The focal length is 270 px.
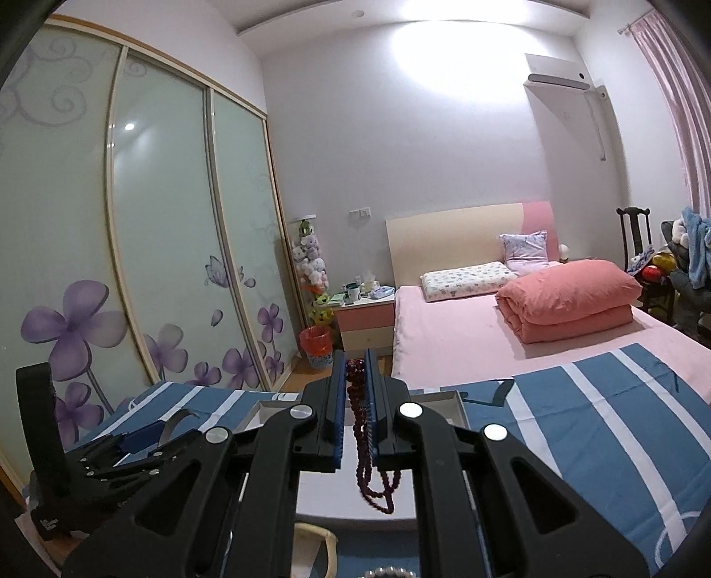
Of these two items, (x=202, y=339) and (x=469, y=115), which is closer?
(x=202, y=339)

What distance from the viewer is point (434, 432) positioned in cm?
6.6

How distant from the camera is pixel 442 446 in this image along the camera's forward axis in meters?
0.061

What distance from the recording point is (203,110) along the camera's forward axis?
1331mm

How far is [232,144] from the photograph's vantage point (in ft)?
5.398

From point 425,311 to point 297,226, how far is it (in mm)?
1292

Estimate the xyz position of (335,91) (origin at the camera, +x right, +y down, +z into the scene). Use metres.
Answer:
(-0.176, -1.777, 2.006)

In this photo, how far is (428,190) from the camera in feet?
6.874

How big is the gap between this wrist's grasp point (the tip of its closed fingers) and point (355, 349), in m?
2.068

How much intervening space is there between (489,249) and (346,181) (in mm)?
1314

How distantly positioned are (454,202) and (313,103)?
155.2 centimetres

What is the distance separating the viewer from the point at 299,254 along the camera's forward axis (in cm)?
220.1

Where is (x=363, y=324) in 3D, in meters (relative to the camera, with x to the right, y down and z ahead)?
(0.061, 0.272, 2.086)

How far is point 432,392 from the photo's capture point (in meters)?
0.376

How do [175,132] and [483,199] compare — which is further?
[483,199]

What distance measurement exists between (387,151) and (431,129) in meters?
0.433

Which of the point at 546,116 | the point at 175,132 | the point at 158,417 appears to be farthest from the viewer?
the point at 546,116

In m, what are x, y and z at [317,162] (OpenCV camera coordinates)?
(-0.332, -1.096, 2.198)

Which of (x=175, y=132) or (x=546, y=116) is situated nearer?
(x=175, y=132)

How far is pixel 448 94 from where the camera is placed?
1.846 metres

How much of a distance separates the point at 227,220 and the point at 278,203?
80.5 cm

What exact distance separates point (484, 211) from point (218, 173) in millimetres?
1980

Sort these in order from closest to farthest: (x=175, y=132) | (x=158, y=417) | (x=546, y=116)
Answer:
(x=158, y=417) → (x=175, y=132) → (x=546, y=116)

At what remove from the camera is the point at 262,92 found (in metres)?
2.053

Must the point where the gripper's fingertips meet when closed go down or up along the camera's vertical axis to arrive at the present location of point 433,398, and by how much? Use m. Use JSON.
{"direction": "down", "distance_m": 0.126}

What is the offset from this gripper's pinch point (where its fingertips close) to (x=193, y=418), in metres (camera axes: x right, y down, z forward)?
(-0.320, 0.220, 0.300)

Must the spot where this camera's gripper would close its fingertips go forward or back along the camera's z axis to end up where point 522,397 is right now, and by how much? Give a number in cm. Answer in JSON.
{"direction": "forward", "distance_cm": 21.4}
